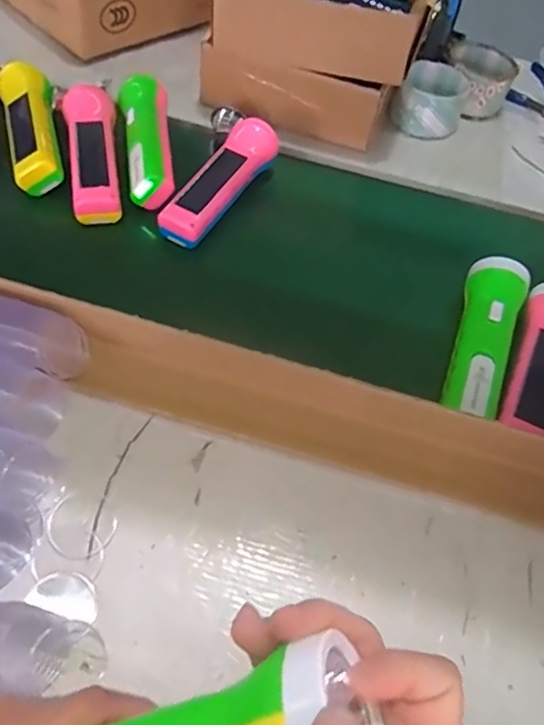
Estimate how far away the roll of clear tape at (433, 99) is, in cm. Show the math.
Edge pixels: (428, 60), (428, 140)
Actual size: about 9.4 cm
Size in the image = 140 - 60 = 80 px
Focal length: about 580 px
Depth = focal length * actual size / size in the image = 580 * 9.4 / 80 = 68.2 cm
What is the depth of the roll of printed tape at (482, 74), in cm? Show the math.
Edge pixels: (481, 43), (481, 120)
Actual size: about 9.6 cm
Size in the image = 120 - 43 = 77 px
Depth = focal length * actual size / size in the image = 580 * 9.6 / 77 = 72.3 cm
